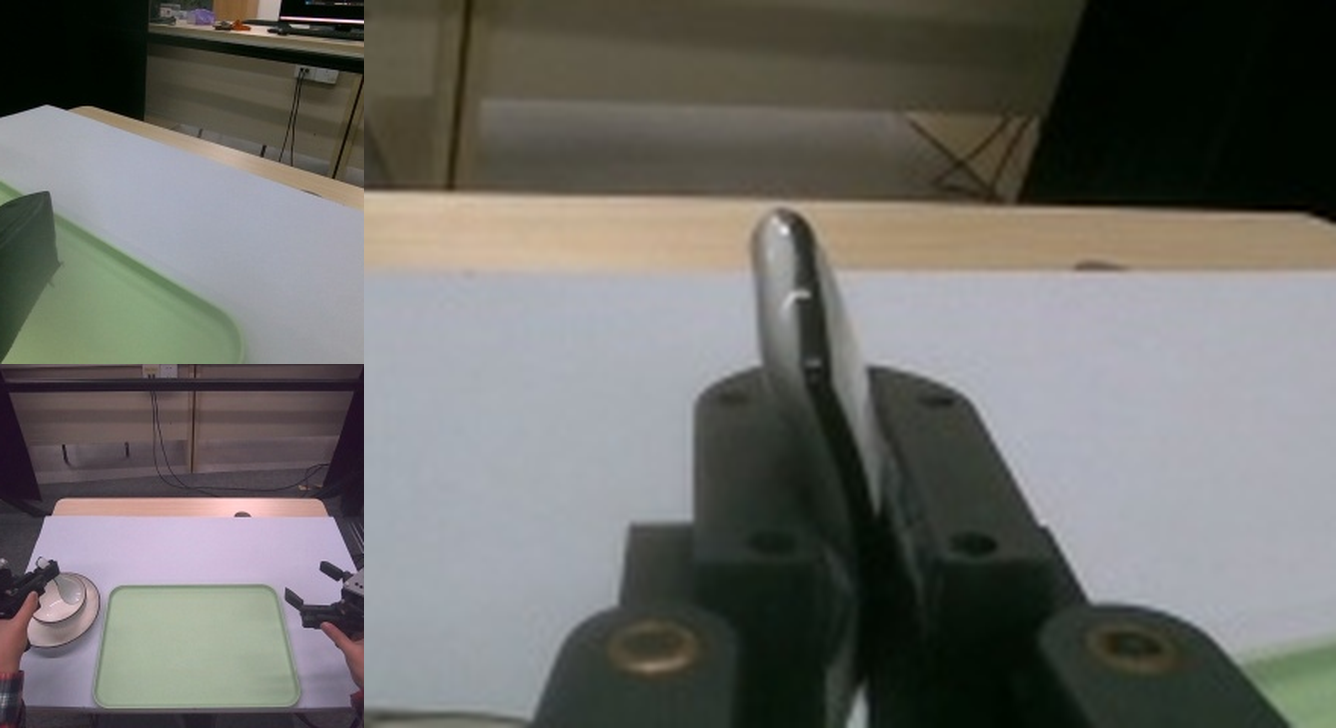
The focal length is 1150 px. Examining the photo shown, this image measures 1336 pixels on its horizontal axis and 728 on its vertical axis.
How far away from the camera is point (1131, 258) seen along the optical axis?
0.66 m

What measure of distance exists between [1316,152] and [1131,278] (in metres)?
0.96

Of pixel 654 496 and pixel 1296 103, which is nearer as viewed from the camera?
pixel 654 496

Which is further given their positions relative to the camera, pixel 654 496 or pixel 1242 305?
pixel 1242 305

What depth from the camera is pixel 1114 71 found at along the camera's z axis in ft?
5.01

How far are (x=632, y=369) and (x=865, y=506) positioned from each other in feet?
1.04

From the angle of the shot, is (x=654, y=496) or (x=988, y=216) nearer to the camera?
(x=654, y=496)

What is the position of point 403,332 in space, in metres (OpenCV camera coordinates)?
(-0.151, -0.011, 0.375)

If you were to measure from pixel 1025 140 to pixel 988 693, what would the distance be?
211.8 centimetres

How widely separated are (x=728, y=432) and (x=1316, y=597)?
1.197 feet

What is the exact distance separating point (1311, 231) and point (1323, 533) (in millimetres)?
386

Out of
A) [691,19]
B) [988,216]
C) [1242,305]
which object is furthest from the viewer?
[691,19]

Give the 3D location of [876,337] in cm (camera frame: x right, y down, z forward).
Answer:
(0.9, -1.0, 46.7)

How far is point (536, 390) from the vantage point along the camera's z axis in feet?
1.22

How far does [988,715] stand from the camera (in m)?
0.08

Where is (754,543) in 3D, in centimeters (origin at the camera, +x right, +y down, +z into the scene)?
(-0.7, 1.3, 8.1)

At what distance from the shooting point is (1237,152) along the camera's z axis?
1.50m

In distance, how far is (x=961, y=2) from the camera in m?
1.81

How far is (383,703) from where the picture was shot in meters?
0.26

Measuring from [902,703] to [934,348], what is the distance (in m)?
0.39

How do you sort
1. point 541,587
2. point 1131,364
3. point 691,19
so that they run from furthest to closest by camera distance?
point 691,19 → point 1131,364 → point 541,587

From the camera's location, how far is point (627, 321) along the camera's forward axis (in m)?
0.42

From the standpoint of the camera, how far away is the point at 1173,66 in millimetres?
1492
